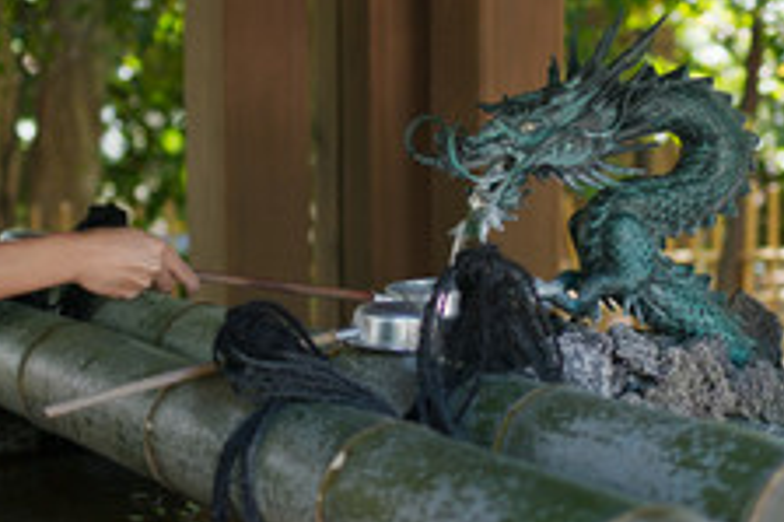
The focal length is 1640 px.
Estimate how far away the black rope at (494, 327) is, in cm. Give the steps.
Opposite edges: (456, 255), (456, 430)
Actual span ≈ 19.6 cm
Span in the image = 430 - 255 = 175 px
Distance = focal length × actual span / span in the image = 1640 × 19.6 / 175 = 183.7 cm
